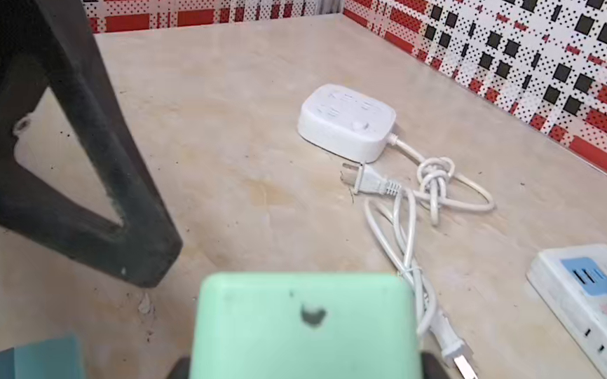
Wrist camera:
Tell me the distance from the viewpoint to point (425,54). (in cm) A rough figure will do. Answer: around 81 centimetres
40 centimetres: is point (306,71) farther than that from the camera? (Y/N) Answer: Y
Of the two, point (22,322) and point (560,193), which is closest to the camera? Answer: point (22,322)
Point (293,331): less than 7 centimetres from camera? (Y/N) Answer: N
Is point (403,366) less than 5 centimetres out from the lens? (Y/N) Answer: N
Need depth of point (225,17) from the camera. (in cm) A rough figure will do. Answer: around 80 centimetres
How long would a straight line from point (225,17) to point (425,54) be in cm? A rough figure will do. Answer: around 36 centimetres
